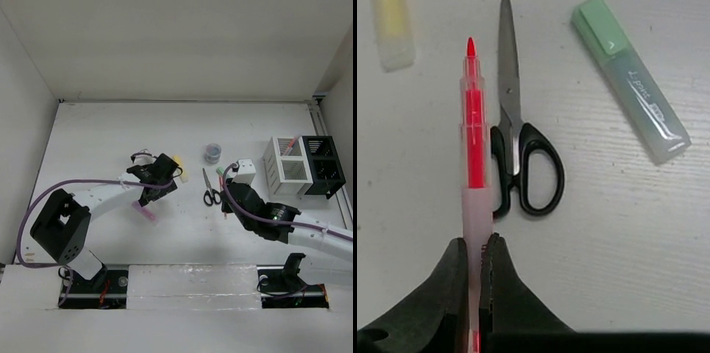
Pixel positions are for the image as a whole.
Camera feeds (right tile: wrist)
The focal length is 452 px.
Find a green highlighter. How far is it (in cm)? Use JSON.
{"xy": [633, 79], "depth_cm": 28.1}
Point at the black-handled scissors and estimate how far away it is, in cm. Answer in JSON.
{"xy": [519, 146], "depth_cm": 29.2}
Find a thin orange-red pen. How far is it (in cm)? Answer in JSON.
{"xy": [473, 125], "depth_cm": 14.7}
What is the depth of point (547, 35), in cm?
30.9
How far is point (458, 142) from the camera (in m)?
0.306
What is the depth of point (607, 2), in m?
0.307
